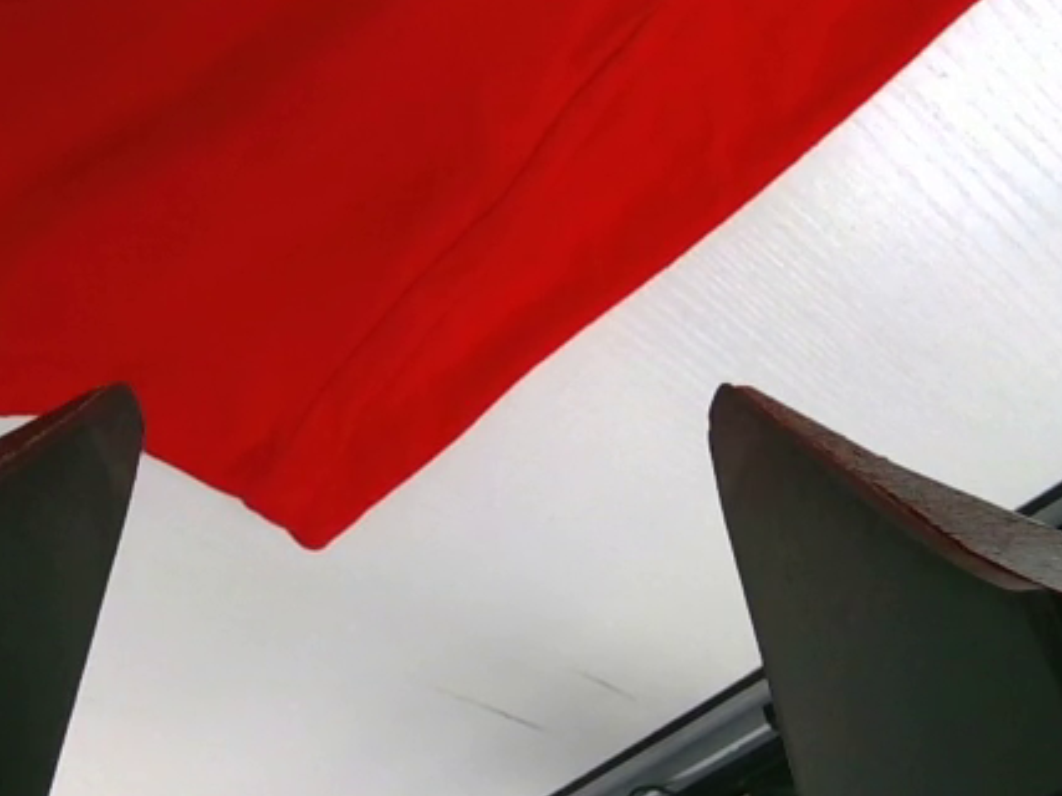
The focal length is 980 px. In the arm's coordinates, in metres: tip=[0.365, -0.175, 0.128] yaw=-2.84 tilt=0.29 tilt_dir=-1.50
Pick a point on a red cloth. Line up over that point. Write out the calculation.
Red cloth: at (344, 26)
Going straight down, the gripper lands at: (394, 111)
Gap right in the image: about -0.011 m
Gap up in the image: about 0.022 m
Image right, in the arm's axes = (cos(yaw), sin(yaw)) = (cos(-2.84), sin(-2.84)) = (-0.955, -0.297)
Image up, in the arm's axes = (-sin(yaw), cos(yaw)) = (0.297, -0.955)
Move = gap right * image right + gap up * image up = -0.011 * (-0.955, -0.297) + 0.022 * (0.297, -0.955) = (0.017, -0.018) m
New position = tip + move = (0.365, -0.175) + (0.017, -0.018) = (0.382, -0.193) m
Distance to move = sqrt(0.017^2 + (-0.018)^2) = 0.025 m
Lined up to begin with (within 0.02 m)? 0.025 >= 0.02, so no
